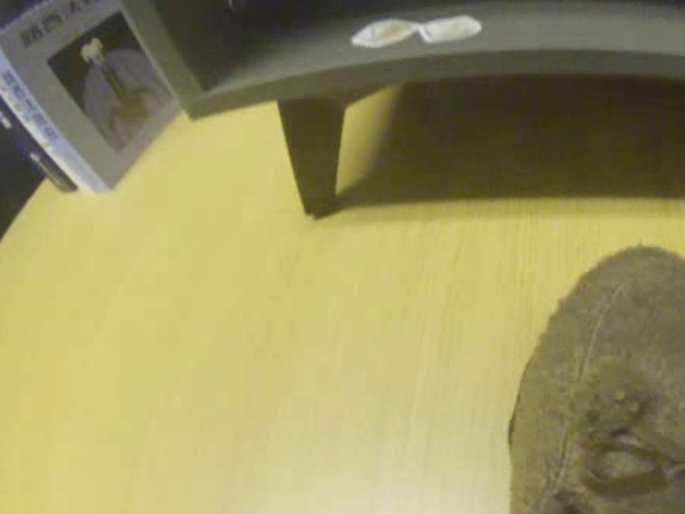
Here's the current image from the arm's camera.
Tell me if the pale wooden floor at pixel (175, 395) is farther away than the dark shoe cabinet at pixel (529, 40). yes
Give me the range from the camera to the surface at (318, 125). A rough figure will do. Maybe 0.28 metres.
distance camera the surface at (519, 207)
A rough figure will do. Close to 0.27 metres.
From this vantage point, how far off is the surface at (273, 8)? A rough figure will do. Its depth is about 0.26 metres.
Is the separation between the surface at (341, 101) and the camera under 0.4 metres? yes
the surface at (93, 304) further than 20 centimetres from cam yes
